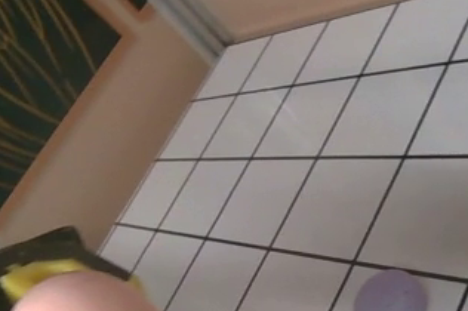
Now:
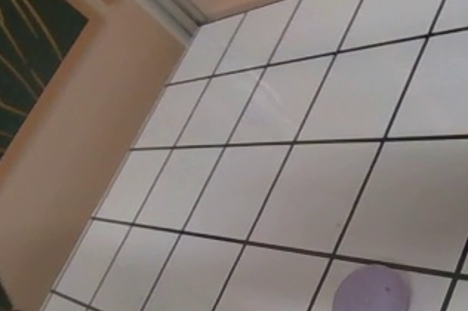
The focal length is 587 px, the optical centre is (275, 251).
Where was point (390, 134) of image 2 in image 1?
[410, 152]
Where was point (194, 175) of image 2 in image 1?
[219, 185]
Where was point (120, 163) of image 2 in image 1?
[145, 172]
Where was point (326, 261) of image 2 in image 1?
[347, 267]
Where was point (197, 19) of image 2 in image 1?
[224, 41]
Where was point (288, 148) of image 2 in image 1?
[311, 163]
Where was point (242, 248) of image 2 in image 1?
[265, 253]
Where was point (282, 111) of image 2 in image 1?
[302, 130]
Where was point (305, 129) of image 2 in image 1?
[329, 145]
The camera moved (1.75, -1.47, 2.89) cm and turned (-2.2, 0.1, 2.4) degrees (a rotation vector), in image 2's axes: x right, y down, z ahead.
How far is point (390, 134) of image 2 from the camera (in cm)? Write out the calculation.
In image 1: (410, 152)
Lens distortion: small
Without the rotation = (410, 152) rotated by (2.2, -0.1, -2.4) degrees = (405, 123)
Disparity in x = 405 - 390 = 15 px
Pixels from centre = 405 - 275 = 130 px
Depth = (focal length · move right - pixels from centre · move ahead) / disparity = (587 · 1.75 - 130 · 2.89) / 15 = (1027.25 - 375.7) / 15 = 651.55 / 15 = 43.4 cm
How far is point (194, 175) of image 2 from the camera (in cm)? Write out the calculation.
In image 1: (219, 185)
Lens distortion: small
Without the rotation = (219, 185) rotated by (2.2, -0.1, -2.4) degrees = (214, 165)
Disparity in x = 214 - 194 = 20 px
Pixels from centre = 214 - 275 = -61 px
Depth = (focal length · move right - pixels from centre · move ahead) / disparity = (587 · 1.75 - (-61) · 2.89) / 20 = (1027.25 - (-176.29)) / 20 = 1203.54 / 20 = 60.2 cm
